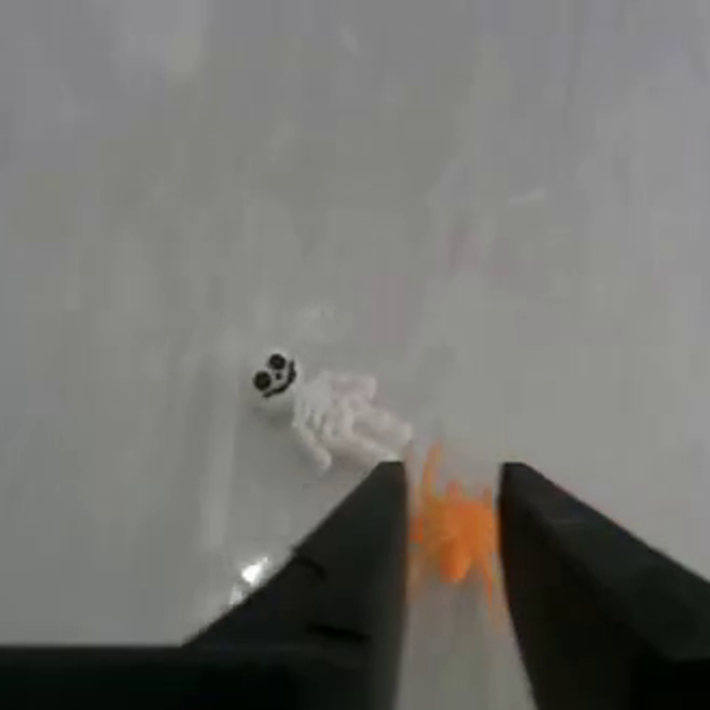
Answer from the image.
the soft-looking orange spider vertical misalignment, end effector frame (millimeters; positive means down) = +19
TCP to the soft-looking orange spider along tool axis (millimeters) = 28
